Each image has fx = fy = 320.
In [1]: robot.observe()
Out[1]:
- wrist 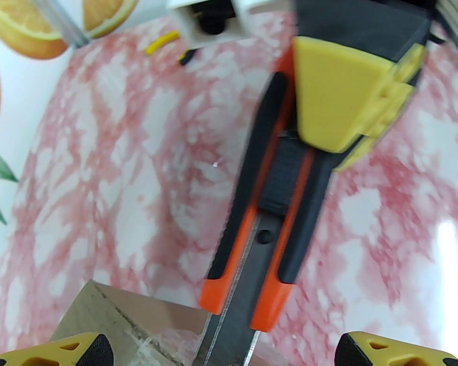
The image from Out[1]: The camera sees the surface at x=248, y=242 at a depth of 4.7 inches.
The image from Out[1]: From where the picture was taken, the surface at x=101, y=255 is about 13.0 inches away.
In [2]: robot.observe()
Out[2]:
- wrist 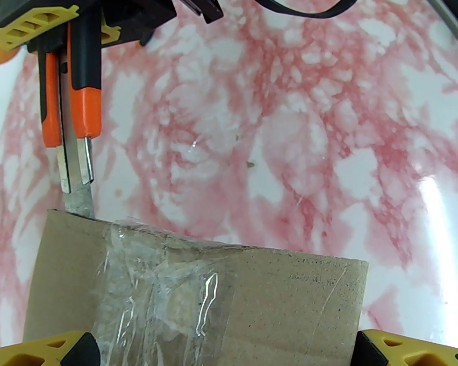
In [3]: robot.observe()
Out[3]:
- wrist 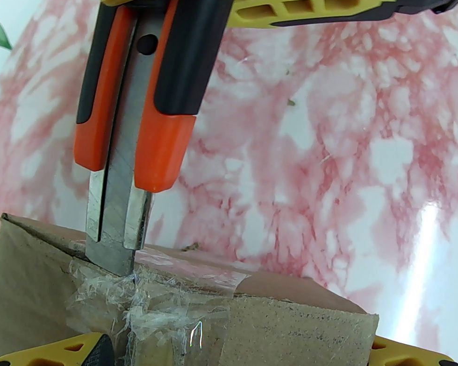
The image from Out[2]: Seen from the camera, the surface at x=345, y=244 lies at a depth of 9.5 inches.
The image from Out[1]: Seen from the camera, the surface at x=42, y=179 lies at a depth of 16.7 inches.
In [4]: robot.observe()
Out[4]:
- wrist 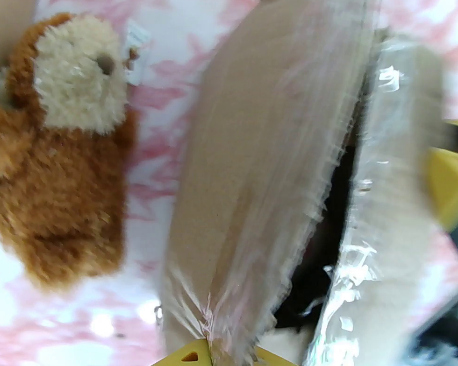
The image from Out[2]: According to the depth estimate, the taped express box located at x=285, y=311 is 3.4 inches from the camera.
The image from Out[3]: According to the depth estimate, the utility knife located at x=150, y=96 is 2.6 inches from the camera.
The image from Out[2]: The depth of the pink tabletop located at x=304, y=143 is 11.1 inches.
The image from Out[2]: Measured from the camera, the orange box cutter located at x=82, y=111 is 4.3 inches away.
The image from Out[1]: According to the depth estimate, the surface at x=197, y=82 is 16.1 inches from the camera.
